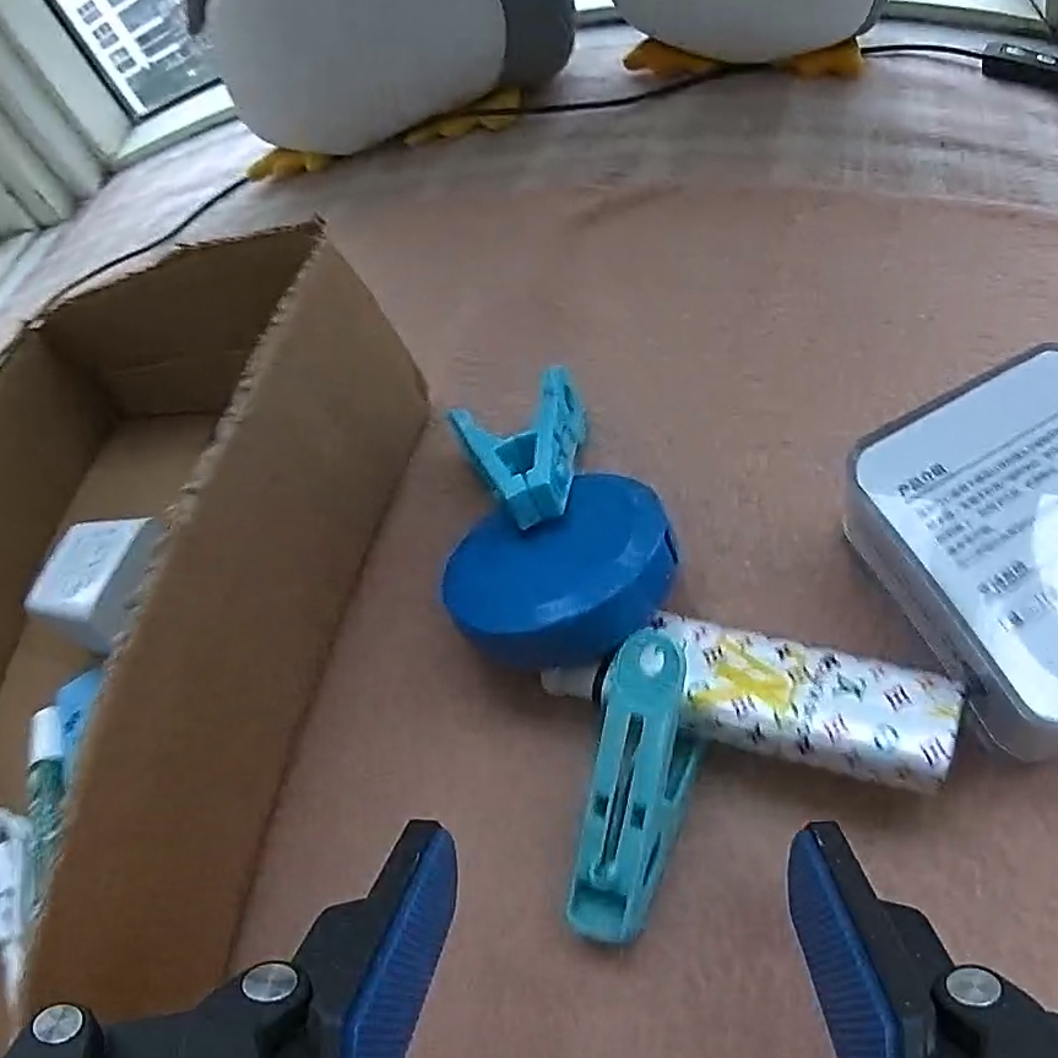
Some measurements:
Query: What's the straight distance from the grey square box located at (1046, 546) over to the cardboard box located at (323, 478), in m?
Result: 0.150m
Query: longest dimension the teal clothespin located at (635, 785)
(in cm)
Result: 5.9cm
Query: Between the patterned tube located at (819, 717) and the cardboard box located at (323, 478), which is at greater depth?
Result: the cardboard box
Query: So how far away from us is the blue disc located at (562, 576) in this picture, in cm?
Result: 14.6cm
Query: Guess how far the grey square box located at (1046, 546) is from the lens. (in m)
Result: 0.123m
